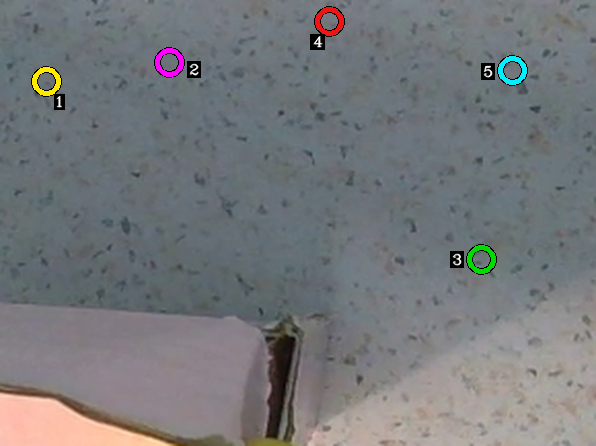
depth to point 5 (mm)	240
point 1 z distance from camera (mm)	251
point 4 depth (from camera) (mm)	246
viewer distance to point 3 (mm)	233
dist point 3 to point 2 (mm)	111
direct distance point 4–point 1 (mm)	92
